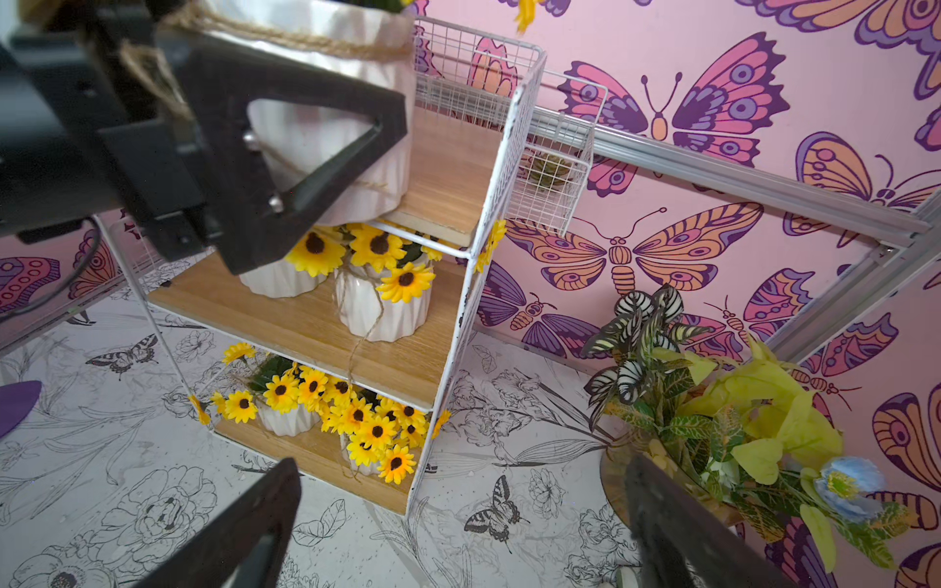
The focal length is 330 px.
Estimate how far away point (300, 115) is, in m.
0.128
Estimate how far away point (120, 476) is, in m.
0.409
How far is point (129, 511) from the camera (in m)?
0.388
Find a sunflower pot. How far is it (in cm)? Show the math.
Position in the image: (403, 317)
Edges: (337, 295), (426, 316)
Apparent size = sqrt((426 - 337)^2 + (316 - 295)^2) = 91 px
True size ≈ 8.4 cm
Distance from the camera = focal length * true size / apparent size = 330 * 8.4 / 91 = 30.5 cm
